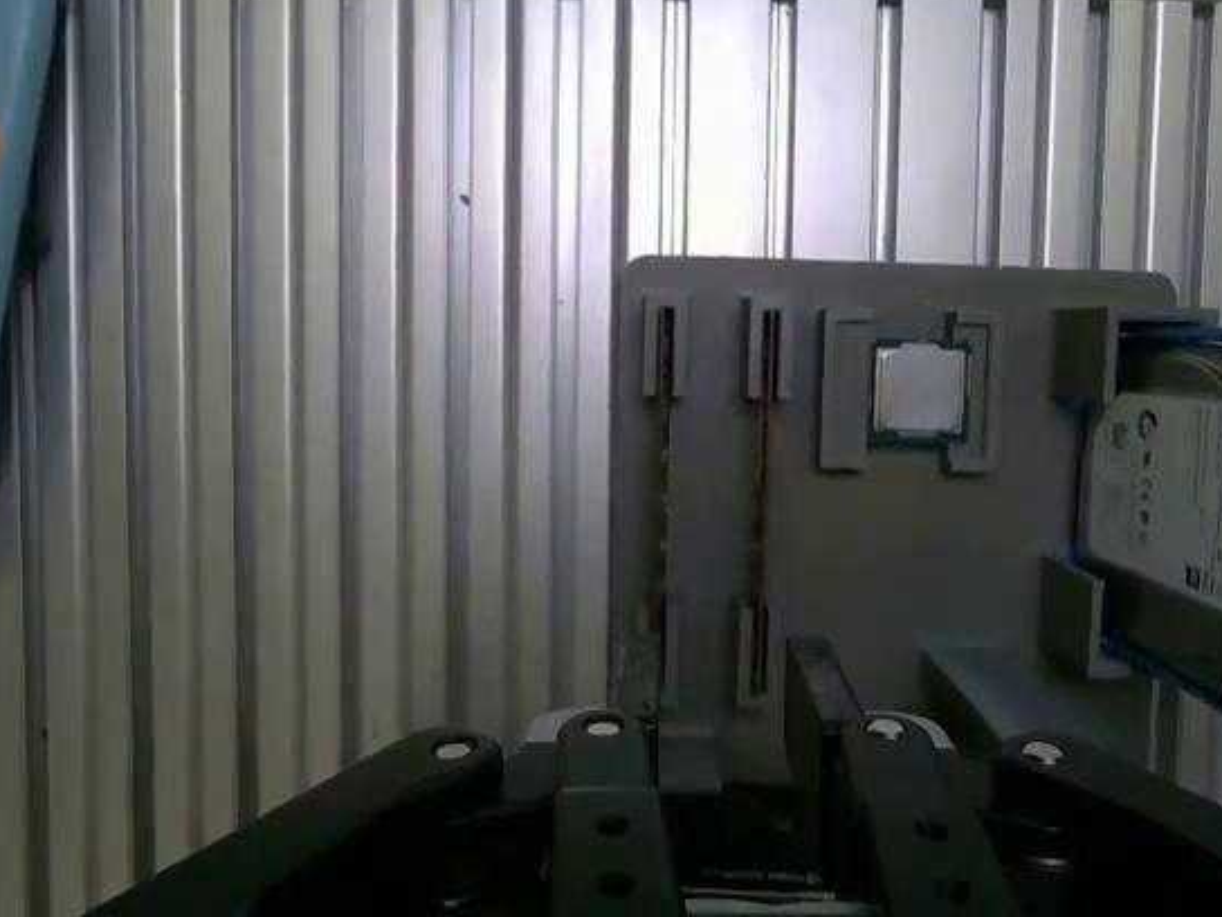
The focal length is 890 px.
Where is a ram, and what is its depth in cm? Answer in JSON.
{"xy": [668, 511], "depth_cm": 32.5}
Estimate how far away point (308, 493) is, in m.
0.330
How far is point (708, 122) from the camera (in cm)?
32.5
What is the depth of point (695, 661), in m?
0.328
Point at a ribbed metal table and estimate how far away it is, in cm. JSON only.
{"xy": [347, 401], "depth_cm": 32.9}
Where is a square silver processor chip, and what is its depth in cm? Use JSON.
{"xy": [922, 385], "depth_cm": 31.3}
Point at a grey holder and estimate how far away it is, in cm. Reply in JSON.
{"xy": [839, 580], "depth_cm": 32.8}
